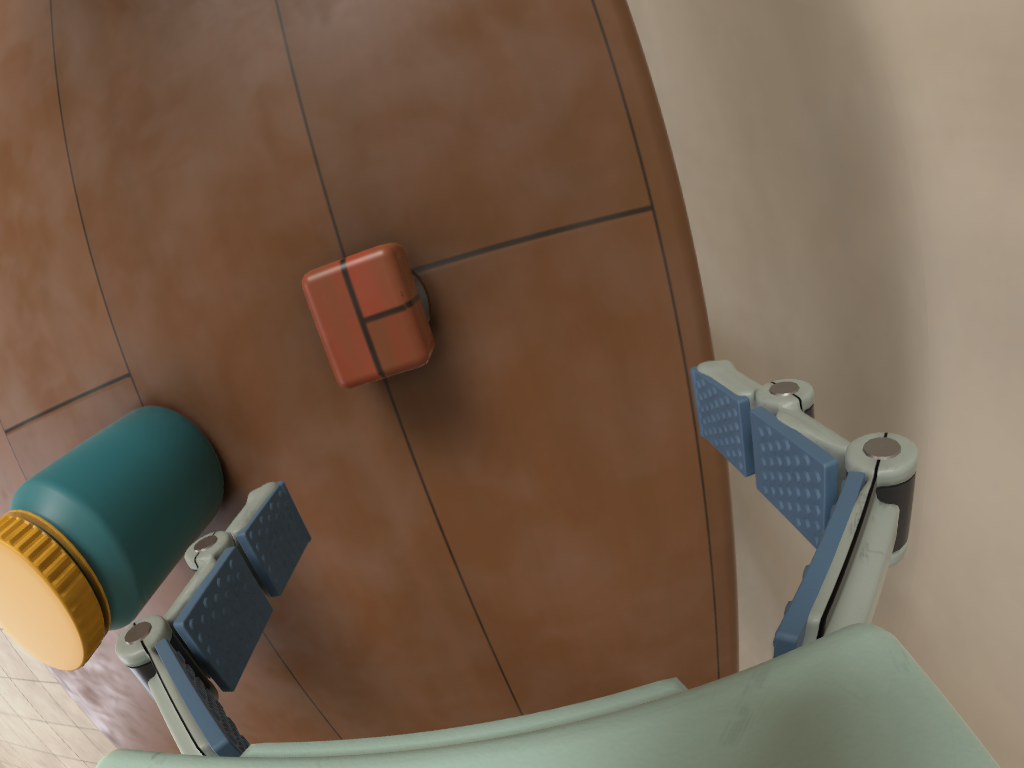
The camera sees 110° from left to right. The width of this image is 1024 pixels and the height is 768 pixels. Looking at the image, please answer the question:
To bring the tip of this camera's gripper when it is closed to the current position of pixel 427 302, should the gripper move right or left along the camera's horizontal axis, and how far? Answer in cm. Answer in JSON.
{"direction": "left", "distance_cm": 2.9}

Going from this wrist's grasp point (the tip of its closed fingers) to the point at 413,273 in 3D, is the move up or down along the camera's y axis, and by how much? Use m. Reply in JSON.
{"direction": "up", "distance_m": 0.073}

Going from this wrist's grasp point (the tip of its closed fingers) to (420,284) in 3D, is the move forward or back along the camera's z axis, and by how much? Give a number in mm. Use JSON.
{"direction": "forward", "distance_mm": 56}

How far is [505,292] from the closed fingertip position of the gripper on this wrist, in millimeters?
93

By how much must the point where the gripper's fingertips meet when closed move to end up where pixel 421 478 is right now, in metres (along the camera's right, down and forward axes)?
(-0.038, 0.023, 0.091)

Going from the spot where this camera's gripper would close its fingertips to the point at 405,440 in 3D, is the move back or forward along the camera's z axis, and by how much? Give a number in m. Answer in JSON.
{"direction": "forward", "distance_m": 0.085}

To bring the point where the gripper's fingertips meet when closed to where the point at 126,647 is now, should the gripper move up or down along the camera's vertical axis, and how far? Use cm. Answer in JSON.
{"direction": "down", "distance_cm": 3.6}

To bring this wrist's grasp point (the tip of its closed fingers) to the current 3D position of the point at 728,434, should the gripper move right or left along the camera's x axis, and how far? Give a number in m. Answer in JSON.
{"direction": "right", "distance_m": 0.069}

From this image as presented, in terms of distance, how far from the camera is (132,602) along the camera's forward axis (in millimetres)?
164

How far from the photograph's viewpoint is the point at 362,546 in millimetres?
271

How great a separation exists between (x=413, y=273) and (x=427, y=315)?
0.064 feet

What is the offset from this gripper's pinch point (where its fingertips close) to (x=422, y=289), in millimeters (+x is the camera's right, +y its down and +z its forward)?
(-31, -65, 56)

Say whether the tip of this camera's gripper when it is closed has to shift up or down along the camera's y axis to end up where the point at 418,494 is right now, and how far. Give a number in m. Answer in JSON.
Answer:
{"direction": "down", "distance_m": 0.031}

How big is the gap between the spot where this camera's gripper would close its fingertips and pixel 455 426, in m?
0.086

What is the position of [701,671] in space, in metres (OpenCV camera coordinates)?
(0.131, 0.199, 0.315)

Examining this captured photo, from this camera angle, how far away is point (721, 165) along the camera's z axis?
572 mm

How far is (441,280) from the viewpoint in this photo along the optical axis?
0.232 metres

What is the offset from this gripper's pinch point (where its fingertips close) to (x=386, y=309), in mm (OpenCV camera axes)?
(-40, -53, 26)
